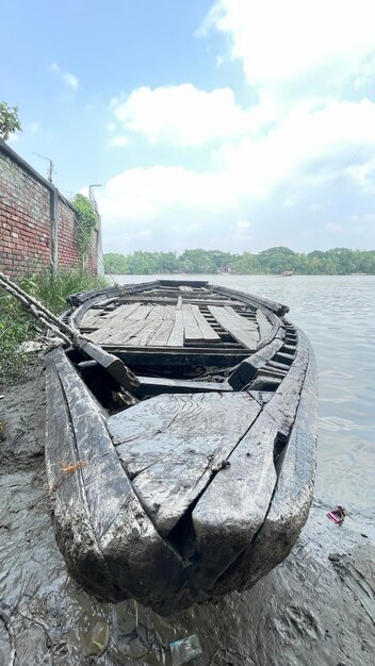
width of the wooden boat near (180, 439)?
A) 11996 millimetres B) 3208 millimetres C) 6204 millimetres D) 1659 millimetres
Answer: D
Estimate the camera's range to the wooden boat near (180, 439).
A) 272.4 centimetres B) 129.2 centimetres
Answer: A
